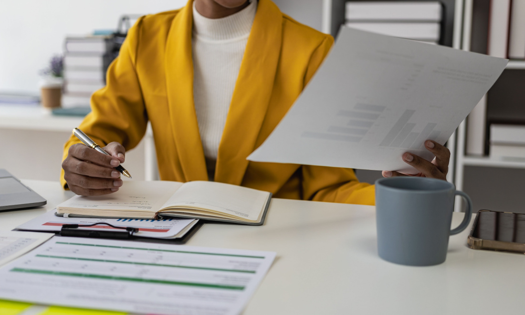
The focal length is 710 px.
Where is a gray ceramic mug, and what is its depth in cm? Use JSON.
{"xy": [416, 219], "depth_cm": 76.5}
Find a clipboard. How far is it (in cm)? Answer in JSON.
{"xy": [131, 237], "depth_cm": 84.3}
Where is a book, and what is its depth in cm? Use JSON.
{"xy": [174, 203], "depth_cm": 92.8}
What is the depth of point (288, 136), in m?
0.805
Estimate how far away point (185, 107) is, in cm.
123.9
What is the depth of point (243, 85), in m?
1.227
